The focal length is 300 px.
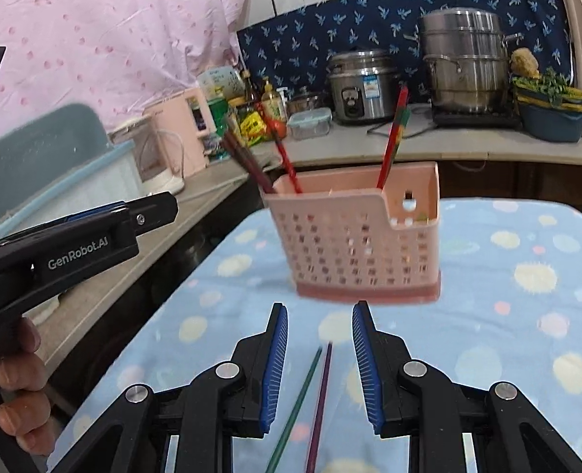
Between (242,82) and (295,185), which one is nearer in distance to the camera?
(295,185)

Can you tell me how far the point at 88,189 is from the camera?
0.436 metres

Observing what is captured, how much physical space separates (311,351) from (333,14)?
1243 mm

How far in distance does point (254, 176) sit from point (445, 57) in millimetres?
717

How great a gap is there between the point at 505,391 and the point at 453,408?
18mm

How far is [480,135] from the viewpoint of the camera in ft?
2.241

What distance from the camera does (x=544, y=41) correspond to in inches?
24.69

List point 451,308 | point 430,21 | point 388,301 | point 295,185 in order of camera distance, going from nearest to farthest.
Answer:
point 451,308
point 388,301
point 295,185
point 430,21

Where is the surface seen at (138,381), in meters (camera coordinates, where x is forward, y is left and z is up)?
(0.327, 0.203, -0.186)

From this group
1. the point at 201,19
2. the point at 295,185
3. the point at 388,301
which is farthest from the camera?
the point at 201,19

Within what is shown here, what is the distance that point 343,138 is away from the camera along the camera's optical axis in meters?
0.875

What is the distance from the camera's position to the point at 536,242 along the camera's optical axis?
13.10 inches

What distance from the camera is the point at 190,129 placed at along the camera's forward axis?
805 mm

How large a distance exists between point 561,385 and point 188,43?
1.395 metres

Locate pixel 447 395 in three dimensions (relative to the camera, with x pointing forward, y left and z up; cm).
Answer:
(6.1, -3.8, -4.0)

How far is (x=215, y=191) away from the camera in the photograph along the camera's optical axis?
25.83 inches

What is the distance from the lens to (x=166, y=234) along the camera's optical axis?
1.727ft

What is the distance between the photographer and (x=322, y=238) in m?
0.327

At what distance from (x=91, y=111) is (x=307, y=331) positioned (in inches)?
24.97

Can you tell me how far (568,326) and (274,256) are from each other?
1.422 feet

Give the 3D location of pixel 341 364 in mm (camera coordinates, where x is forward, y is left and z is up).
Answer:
(287, -49, -131)

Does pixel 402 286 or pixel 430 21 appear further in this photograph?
pixel 430 21

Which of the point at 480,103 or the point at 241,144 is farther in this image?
the point at 480,103
